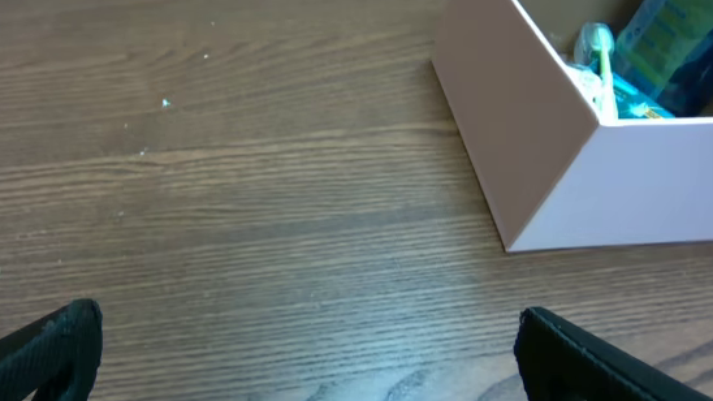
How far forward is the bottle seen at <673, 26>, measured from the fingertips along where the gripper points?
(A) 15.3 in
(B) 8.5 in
B
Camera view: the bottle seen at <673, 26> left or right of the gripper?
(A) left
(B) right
B
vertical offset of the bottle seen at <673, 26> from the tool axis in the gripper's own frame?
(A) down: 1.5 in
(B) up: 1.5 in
B
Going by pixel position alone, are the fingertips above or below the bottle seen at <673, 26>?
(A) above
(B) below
B
